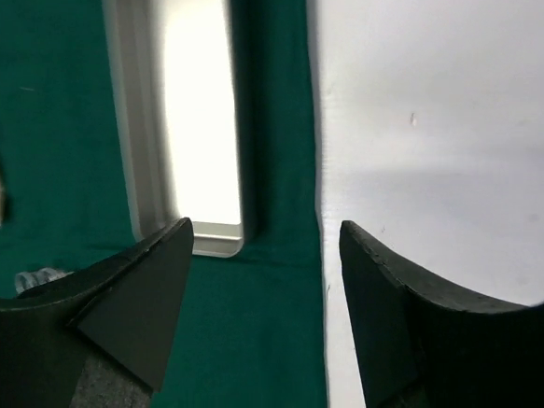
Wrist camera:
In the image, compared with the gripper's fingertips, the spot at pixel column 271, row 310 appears lower.
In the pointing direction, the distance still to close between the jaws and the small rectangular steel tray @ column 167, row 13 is 169 millimeters.
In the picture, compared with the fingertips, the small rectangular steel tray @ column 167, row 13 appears higher.
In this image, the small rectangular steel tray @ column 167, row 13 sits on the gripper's left.
